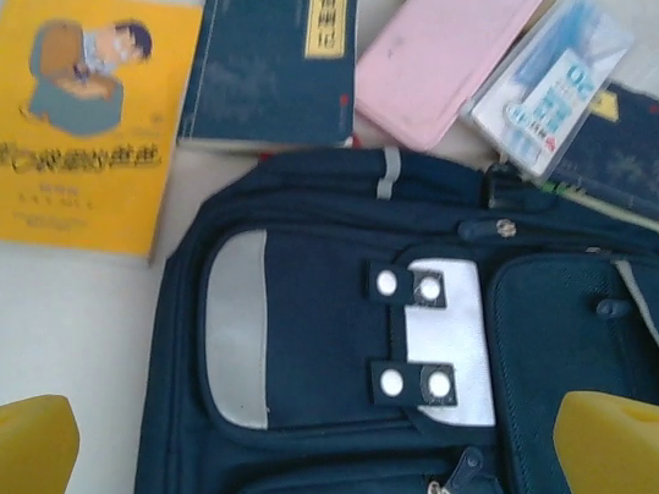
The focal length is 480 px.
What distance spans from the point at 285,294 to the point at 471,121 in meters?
0.220

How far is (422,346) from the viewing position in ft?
0.982

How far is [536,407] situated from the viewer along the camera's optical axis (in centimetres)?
29.3

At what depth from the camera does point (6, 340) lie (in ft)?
0.932

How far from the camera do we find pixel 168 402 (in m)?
0.238

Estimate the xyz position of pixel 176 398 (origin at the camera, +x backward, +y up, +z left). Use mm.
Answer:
(-238, -76, 77)

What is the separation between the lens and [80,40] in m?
0.350

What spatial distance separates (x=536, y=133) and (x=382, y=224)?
16.7 cm

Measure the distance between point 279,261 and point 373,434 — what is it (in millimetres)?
109

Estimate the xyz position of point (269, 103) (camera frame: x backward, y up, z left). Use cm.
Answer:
(-35.4, 10.7, 4.5)

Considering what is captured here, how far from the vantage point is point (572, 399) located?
9.1 cm

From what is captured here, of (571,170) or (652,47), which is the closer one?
(571,170)

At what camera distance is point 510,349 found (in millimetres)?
307

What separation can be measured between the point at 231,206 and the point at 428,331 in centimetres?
14.5

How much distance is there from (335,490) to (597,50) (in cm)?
44.1

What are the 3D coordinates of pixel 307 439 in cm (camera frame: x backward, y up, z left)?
(-24.9, -9.9, 1.2)

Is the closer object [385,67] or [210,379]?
[210,379]

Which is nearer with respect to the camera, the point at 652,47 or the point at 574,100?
the point at 574,100

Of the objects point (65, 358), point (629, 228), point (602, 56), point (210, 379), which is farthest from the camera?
point (602, 56)

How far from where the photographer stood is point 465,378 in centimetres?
30.1

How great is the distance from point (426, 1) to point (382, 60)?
0.218ft

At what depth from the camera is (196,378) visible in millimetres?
242

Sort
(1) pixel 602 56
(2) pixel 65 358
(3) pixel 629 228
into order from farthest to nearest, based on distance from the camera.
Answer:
(1) pixel 602 56, (3) pixel 629 228, (2) pixel 65 358
